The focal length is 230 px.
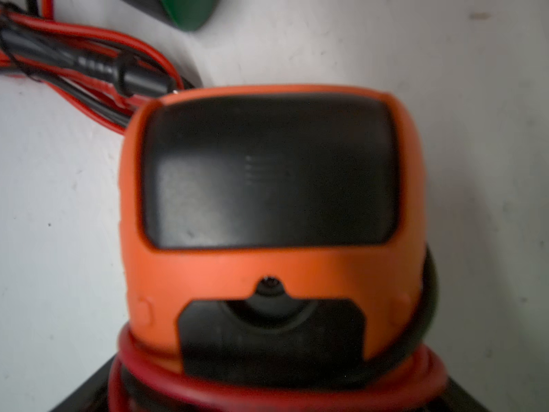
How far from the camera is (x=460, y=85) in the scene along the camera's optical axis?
3.44 inches

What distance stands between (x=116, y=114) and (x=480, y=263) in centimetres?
14.4

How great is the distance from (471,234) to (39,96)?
0.579ft

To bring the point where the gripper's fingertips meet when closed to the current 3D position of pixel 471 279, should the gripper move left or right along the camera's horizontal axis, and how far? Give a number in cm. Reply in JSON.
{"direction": "right", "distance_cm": 8.0}

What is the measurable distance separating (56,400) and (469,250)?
0.184 metres

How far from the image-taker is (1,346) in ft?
0.321

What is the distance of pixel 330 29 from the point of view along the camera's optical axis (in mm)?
85

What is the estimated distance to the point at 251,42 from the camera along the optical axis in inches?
3.32

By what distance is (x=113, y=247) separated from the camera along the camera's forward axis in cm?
9.4

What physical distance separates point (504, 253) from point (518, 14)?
0.269 ft

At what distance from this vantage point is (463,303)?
9.5cm

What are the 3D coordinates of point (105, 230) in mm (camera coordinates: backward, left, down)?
(-93, 70, 9)

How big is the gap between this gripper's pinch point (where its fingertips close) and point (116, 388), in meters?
0.054

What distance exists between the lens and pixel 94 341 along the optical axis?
97mm

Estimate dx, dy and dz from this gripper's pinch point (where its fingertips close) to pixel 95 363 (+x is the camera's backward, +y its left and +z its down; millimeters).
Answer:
(-3, 75, 14)

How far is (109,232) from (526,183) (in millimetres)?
165

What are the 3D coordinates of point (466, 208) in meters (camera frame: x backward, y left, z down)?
(-0.091, -0.074, 0.001)

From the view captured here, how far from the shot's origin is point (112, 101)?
76mm

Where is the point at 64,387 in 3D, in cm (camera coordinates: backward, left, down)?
(-9.9, 9.3, 7.5)

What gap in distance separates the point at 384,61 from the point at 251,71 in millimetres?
49

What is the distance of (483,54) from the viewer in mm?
87
